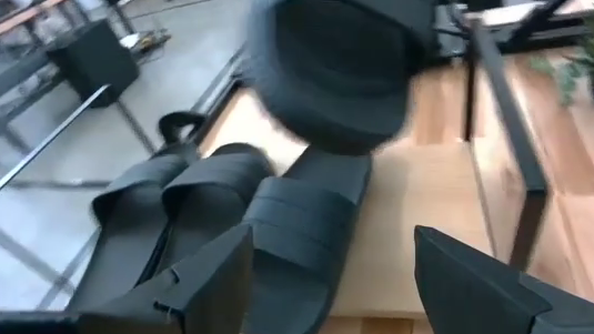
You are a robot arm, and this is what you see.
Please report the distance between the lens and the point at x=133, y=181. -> Its depth is about 39.5 cm.
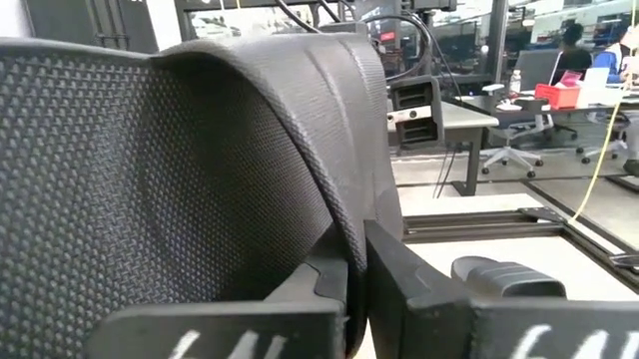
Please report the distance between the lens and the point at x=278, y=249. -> Its depth is about 13.2 cm.
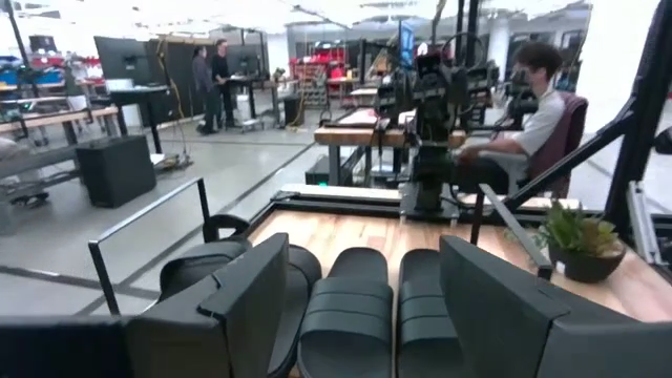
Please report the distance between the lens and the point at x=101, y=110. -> Its depth is about 334.7 cm.
